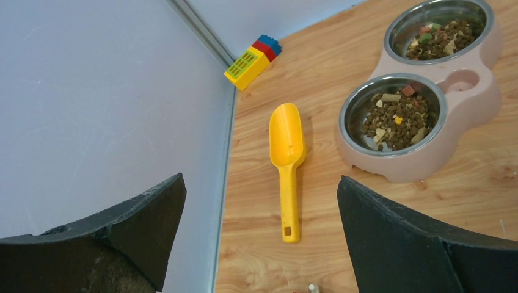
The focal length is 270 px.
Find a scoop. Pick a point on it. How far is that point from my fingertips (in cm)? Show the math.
Where the fingertips would meet: at (261, 180), depth ≈ 14.9 cm
Scoop: at (286, 146), depth ≈ 43.0 cm
Ahead = object depth - fingertip depth = 43.0 - 14.9 = 28.1 cm
Right of the fingertips ≈ 3.9 cm
Down from the fingertips ≈ -2.1 cm
Total distance = √(ahead² + right² + down²) = √(28.1² + 3.9² + (-2.1)²) = 28.4 cm
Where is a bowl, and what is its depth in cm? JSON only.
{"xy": [427, 165], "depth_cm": 32.8}
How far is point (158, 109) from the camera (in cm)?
47.8
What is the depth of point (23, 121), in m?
0.30
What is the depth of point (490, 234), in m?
0.28
